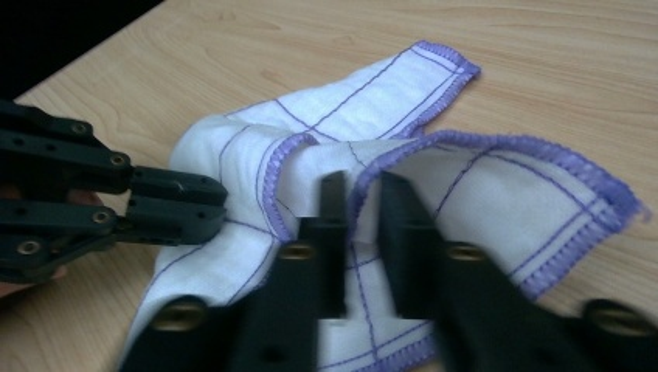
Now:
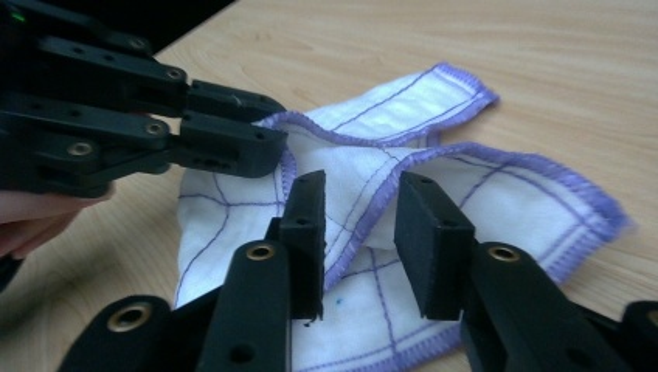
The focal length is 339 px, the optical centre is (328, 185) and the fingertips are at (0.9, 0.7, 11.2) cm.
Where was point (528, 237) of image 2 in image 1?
[522, 229]
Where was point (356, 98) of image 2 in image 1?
[333, 83]
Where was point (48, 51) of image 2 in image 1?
out of view
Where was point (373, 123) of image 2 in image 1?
[353, 118]
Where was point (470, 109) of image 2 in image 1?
[451, 90]
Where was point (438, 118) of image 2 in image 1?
[418, 109]
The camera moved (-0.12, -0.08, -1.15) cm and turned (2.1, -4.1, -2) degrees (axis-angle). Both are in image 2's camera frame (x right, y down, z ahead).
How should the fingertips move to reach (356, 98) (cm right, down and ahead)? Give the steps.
Match in image 1: (333, 83)
Lens distortion: small
With the camera's turn undone = (333, 83) rotated by (-2.1, 4.1, 2) degrees = (360, 97)
Shift in x = 360 - 356 = 4 px, too small to triangulate
Depth: about 22.6 cm
Right of the camera = (x - centre x) * depth / focal length = (356 - 328) * 22.6 / 339 = 1.9 cm
Down from the camera = (y - centre y) * depth / focal length = (98 - 185) * 22.6 / 339 = -5.8 cm
Offset = (right, down, depth) - fingertips = (1.9, -5.8, 22.6) - (0.9, 0.7, 11.2) = (1.0, -6.5, 11.4) cm
Between the fingers? no
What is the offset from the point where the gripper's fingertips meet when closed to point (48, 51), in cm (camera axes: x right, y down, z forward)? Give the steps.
Match in image 1: out of view, so can't triangulate
Depth: about 12.0 cm
Right of the camera = (x - centre x) * depth / focal length = (48 - 328) * 12.0 / 339 = -9.9 cm
Down from the camera = (y - centre y) * depth / focal length = (51 - 185) * 12.0 / 339 = -4.7 cm
Offset = (right, down, depth) - fingertips = (-9.9, -4.7, 12.0) - (0.9, 0.7, 11.2) = (-10.8, -5.4, 0.8) cm
Between the fingers? no
